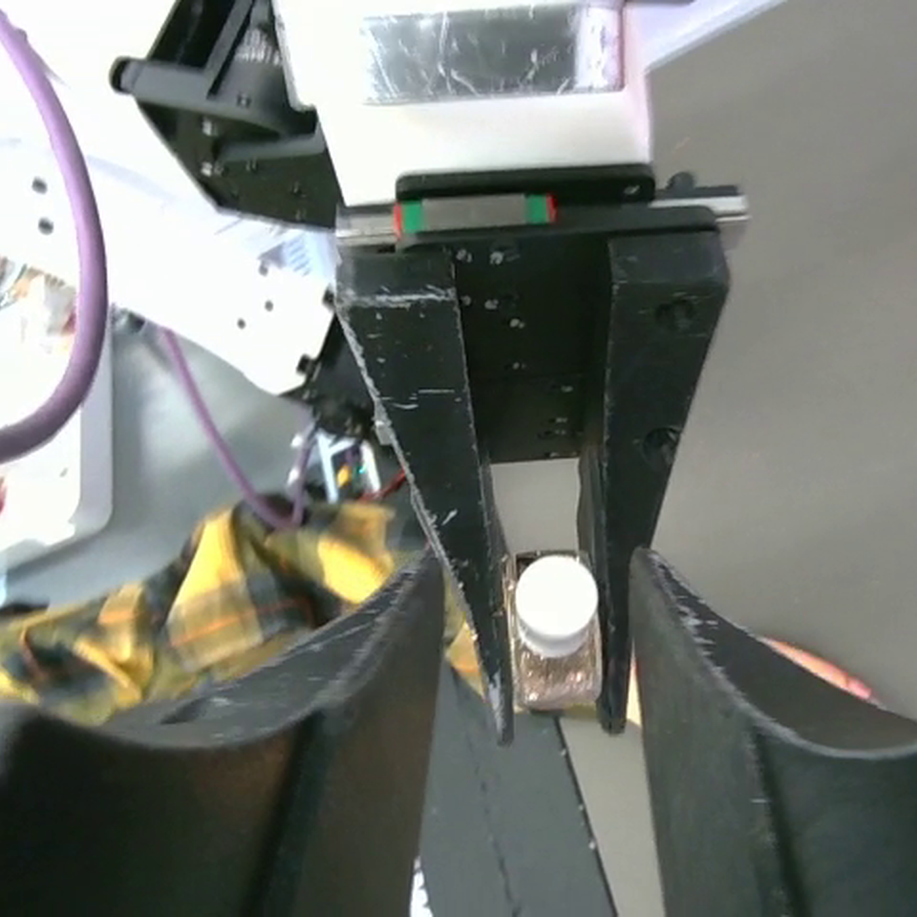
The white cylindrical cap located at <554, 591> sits 0.010 m from the gripper's fingertips.
